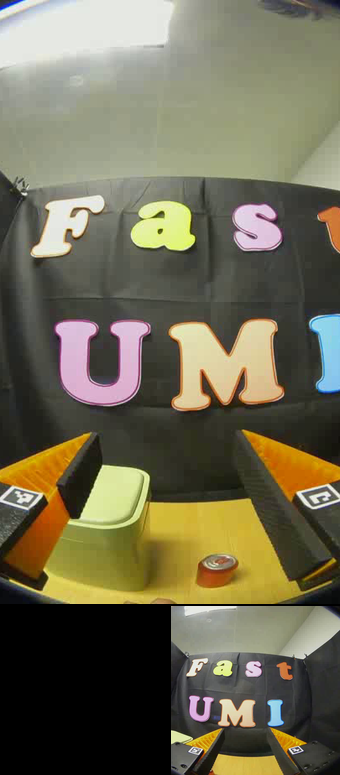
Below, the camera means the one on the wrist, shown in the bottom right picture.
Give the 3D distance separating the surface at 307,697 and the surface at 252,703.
It comes to 68.4 cm.
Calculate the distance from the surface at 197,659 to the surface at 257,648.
Roughly 186.7 cm.
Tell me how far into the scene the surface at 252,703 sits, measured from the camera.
It's 88.6 cm away.
